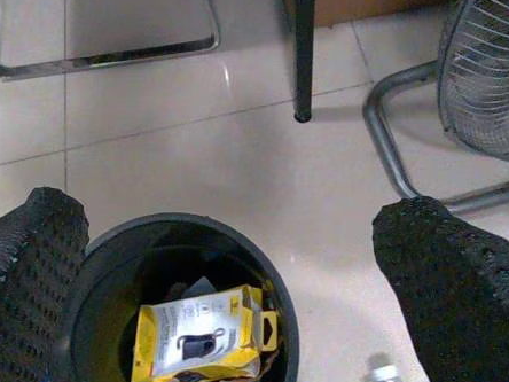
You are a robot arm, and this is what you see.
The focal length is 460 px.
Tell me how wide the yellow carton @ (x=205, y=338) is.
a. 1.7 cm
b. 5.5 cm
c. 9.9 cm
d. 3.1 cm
c. 9.9 cm
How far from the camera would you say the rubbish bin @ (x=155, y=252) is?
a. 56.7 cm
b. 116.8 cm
a. 56.7 cm
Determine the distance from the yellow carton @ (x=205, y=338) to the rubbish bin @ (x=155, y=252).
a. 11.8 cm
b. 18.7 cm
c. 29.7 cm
a. 11.8 cm
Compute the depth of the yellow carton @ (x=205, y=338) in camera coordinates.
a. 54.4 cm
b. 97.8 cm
a. 54.4 cm
